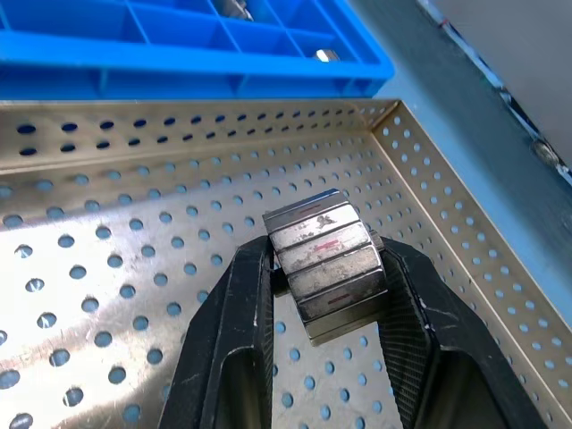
[request] which one is more distant the surface at column 118, row 28 or the metal roller at pixel column 327, row 258
[reply] the surface at column 118, row 28
[request] which one is more distant the surface at column 519, row 326 or the surface at column 188, row 100
[reply] the surface at column 519, row 326
[request] which one is more distant the surface at column 533, row 142 or the surface at column 299, row 306
[reply] the surface at column 533, row 142
[request] Judging from the image, how far is the metal roller at pixel column 327, row 258 from the surface at column 533, row 142 (millimeters)?
[reply] 559 mm
[request] Range to the surface at column 149, row 158 (millimeters)?
[reply] 186 mm
